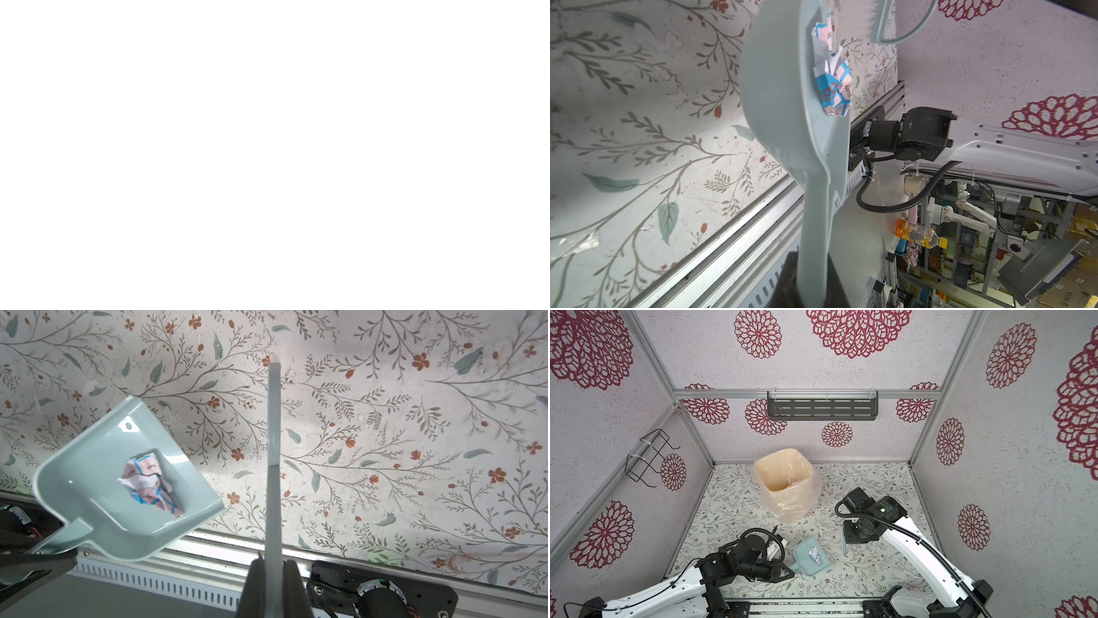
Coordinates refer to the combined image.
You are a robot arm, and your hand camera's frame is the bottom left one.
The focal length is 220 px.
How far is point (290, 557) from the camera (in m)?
0.33
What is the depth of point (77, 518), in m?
0.20
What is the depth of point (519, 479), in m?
0.27
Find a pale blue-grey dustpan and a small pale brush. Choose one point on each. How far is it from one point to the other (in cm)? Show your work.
Pale blue-grey dustpan: at (93, 475), depth ≈ 20.3 cm
Small pale brush: at (274, 461), depth ≈ 13.8 cm
Difference across the image ≈ 16.9 cm
Depth difference = 20.3 − 13.8 = 6.5 cm
Total distance = √(difference across the image² + depth difference²) = √(16.9² + 6.5²) = 18.1 cm
